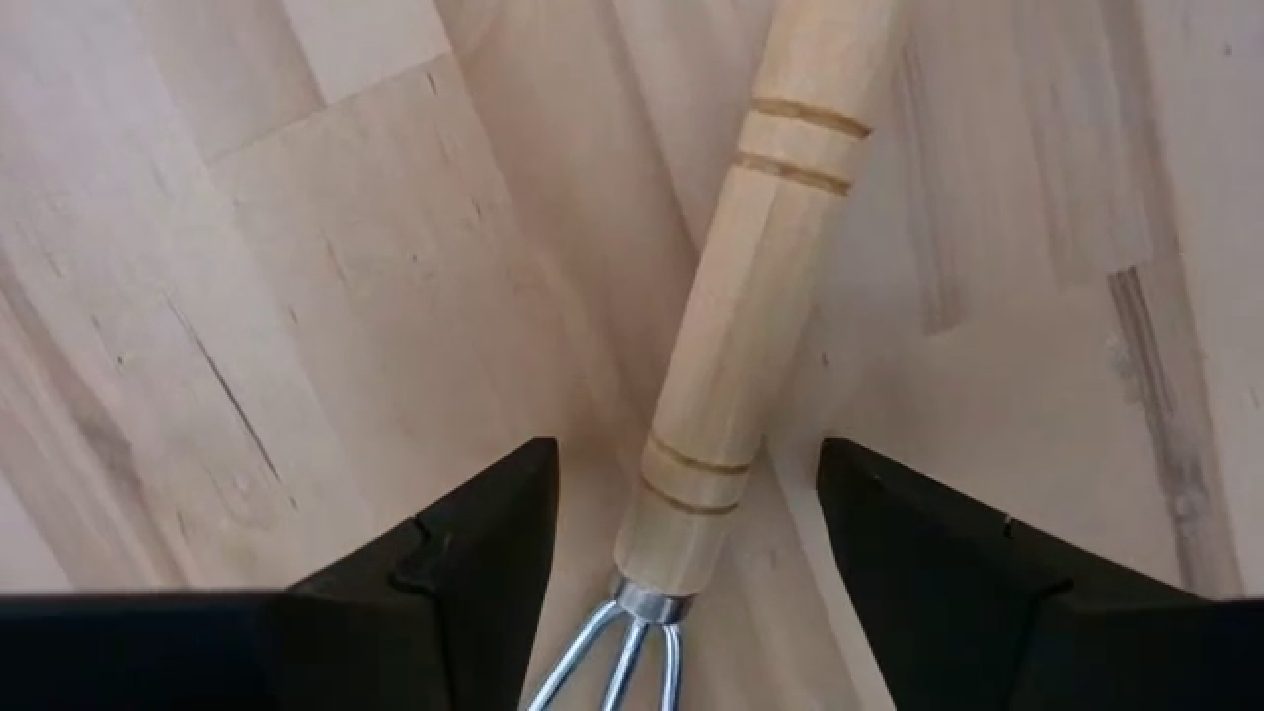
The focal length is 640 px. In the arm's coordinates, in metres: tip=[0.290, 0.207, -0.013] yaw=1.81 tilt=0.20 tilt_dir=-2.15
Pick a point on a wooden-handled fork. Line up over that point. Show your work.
Wooden-handled fork: at (731, 376)
Going straight down, the gripper lands at: (696, 472)
Gap right in the image: about 0.006 m
Gap up in the image: about 0.019 m
Image right, in the arm's axes = (cos(yaw), sin(yaw)) = (cos(1.81), sin(1.81)) = (-0.237, 0.972)
Image up, in the arm's axes = (-sin(yaw), cos(yaw)) = (-0.972, -0.237)
Move = gap right * image right + gap up * image up = 0.006 * (-0.237, 0.972) + 0.019 * (-0.972, -0.237) = (-0.020, 0.001) m
New position = tip + move = (0.290, 0.207) + (-0.020, 0.001) = (0.270, 0.208) m
Distance to move = sqrt((-0.020)^2 + 0.001^2) = 0.02002 m
Lined up to begin with (within 0.02 m)? 0.02002 >= 0.02, so no
